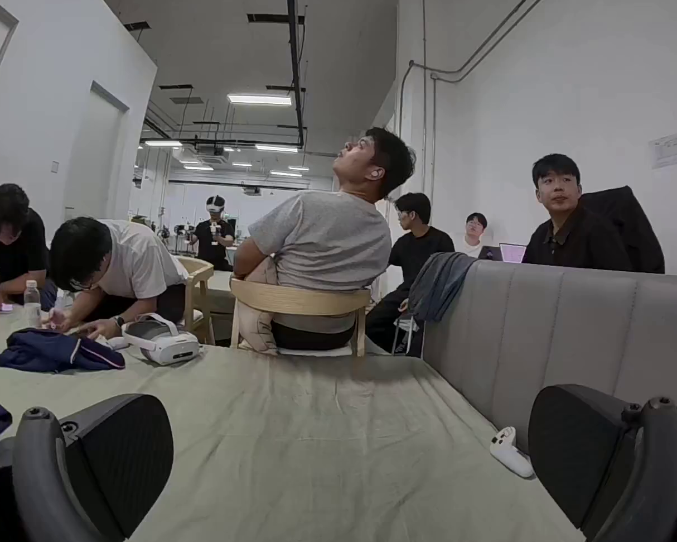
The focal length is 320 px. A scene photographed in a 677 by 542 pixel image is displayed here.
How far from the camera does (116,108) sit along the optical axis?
2851mm

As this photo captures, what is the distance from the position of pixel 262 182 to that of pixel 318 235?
6.547 metres

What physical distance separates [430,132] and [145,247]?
3.706 m

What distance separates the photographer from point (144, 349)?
832mm

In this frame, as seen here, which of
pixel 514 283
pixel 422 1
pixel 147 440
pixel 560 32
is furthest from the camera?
pixel 422 1

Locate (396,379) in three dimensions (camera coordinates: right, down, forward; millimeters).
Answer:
(175, 335, 928)

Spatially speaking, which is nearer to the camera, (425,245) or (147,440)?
(147,440)

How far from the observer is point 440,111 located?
3.693m

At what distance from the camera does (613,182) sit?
139.2 cm

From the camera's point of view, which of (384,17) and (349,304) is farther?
(384,17)

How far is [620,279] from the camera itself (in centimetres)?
35.0

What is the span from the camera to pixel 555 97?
1833 mm

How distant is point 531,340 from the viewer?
1.783 ft

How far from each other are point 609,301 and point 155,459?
0.549 meters

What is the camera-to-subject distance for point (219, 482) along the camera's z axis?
0.418 metres

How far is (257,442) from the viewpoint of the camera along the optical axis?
1.804 feet

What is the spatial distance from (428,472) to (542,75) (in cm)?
289.0

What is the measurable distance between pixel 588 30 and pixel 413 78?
2.667 m

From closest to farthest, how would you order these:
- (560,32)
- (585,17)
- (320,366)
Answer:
1. (320,366)
2. (585,17)
3. (560,32)

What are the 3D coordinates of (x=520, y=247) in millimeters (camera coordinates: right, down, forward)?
(1262, -139, 1971)

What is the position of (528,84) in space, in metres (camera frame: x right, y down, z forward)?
(1.704, -1.625, 2.156)

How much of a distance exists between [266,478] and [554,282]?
60.5 centimetres

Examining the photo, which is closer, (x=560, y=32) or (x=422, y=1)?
(x=560, y=32)
